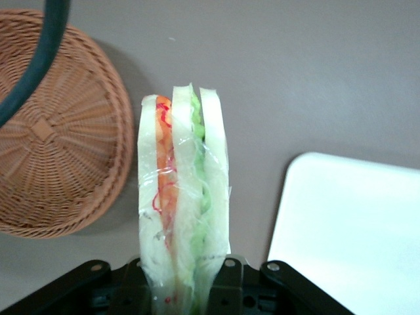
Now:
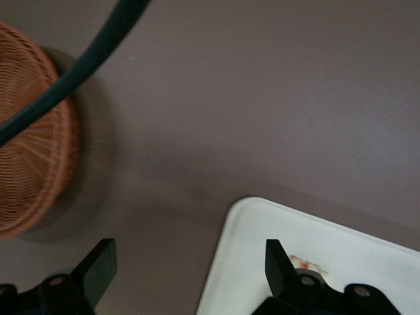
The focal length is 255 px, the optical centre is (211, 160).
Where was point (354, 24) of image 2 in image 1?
out of view
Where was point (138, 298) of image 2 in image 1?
hidden
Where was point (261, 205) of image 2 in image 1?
[314, 160]
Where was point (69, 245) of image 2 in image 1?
[129, 230]
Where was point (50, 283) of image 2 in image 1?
on the gripper
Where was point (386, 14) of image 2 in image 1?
out of view
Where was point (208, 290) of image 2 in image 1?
[274, 242]
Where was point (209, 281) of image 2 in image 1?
[274, 234]
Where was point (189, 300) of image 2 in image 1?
[256, 255]
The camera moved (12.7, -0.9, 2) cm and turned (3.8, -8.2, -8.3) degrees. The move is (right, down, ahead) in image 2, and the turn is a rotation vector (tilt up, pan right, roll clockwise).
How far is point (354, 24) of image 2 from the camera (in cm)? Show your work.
In image 1: out of view, so can't triangulate
Depth ≈ 27.7 cm
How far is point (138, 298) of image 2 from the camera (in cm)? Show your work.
In image 1: hidden, so can't triangulate
Depth ≈ 36.0 cm
